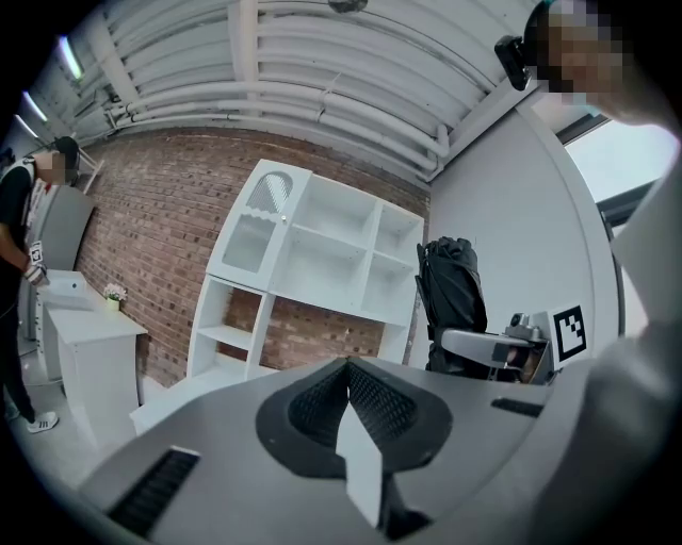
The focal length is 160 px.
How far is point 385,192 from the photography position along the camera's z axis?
1.213 metres

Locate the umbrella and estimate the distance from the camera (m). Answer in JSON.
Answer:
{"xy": [450, 287], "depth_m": 0.160}

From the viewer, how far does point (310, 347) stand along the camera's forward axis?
918 mm

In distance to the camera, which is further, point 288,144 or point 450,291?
point 288,144

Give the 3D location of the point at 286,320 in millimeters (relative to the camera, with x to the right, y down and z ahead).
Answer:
(-342, 283, 906)

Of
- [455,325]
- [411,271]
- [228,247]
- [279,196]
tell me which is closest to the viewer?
[455,325]

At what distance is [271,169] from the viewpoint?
69.5cm

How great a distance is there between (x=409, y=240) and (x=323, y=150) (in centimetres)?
102.9

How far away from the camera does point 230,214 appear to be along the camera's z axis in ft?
2.038

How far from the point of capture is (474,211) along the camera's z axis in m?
0.843

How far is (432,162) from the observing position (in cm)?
101.0

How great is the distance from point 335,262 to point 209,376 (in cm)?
90.9

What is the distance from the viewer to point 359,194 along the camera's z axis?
81.5cm

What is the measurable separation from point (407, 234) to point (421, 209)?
527 millimetres

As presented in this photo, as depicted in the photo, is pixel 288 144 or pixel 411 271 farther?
pixel 288 144

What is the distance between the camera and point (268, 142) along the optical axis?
1.035 m

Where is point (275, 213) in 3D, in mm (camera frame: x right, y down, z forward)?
(-309, -276, 672)

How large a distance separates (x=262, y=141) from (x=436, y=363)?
169.0cm
